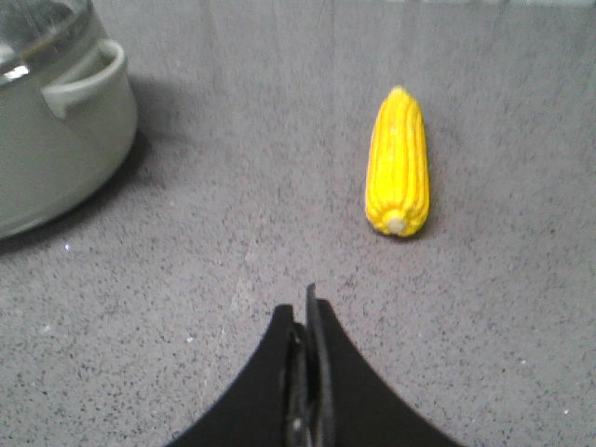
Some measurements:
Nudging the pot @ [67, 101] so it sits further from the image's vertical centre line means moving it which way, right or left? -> Left.
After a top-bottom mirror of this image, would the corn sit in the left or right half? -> Right.
